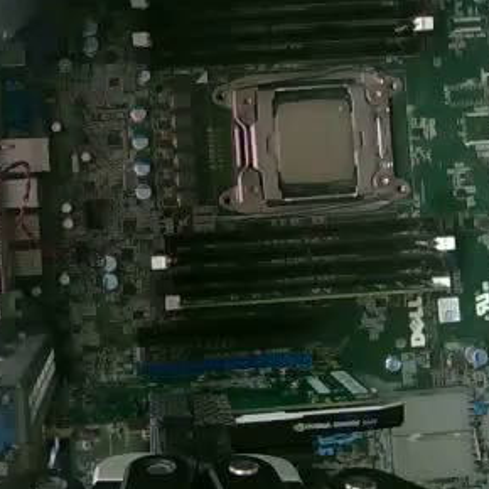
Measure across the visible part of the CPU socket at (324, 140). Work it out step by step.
Real span ≈ 8.3 cm
Opposite edges: (235, 145), (390, 138)
Span in pixels = sqrt((390 - 235)^2 + (145 - 138)^2) = 155 px
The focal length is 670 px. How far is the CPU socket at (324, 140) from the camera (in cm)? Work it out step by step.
Depth = focal length * real span / span in pixels = 670 * 8.3 / 155 = 35.9 cm
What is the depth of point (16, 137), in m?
0.33
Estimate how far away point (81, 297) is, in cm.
35.3
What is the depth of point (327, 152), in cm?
35.2
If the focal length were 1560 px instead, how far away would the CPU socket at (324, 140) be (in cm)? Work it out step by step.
Depth = focal length * real span / span in pixels = 1560 * 8.3 / 155 = 83.5 cm
